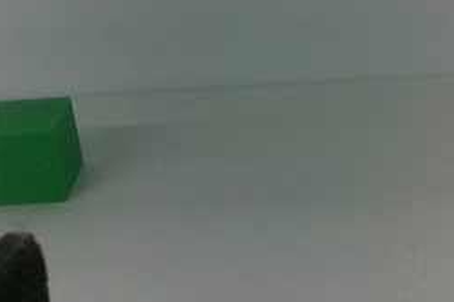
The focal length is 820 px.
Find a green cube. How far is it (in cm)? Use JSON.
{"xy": [26, 141], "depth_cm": 49.9}
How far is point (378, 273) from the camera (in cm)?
42.3
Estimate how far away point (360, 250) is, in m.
0.443
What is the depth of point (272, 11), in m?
0.633
